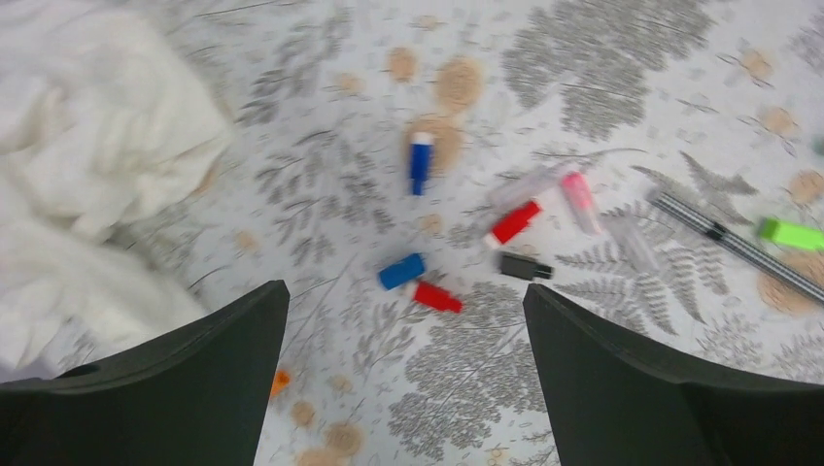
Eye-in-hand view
> Give the along-axis distance from the fingertip plane to the blue cap at column 407, row 269.
1) 15.1cm 2) 8.3cm
2)
> Is the green-capped pen found on the right side of the jaws from the camera's view?
1) Yes 2) No
1)
> How far is the blue cap at column 407, row 269 displaced sideways from the gripper fingers? Answer in cm.
Left: 0.2cm.
> Along the gripper's pointing direction, would the green-capped pen lie beyond a 16cm advance?
1) Yes 2) No
2)
